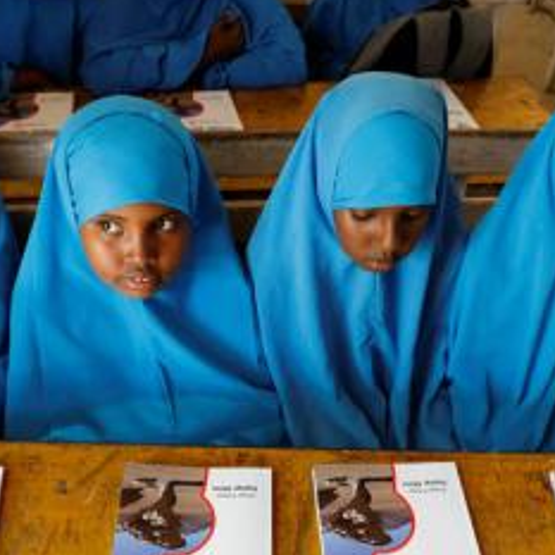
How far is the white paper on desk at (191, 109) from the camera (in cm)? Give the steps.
Endpoints: (153, 100), (232, 96)
Real size ≈ 24.2 cm
Size in the image = √((232 − 153)² + (100 − 96)²) = 79 px
Focal length ≈ 690 px
Distance = focal length × real size / size in the image = 690 × 24.2 / 79 = 211.4 cm
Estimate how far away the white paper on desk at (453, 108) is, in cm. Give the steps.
Endpoints: (435, 79), (466, 131)
Real size ≈ 17.9 cm
Size in the image = √((466 − 435)² + (131 − 79)²) = 61 px
Distance = focal length × real size / size in the image = 690 × 17.9 / 61 = 202.5 cm
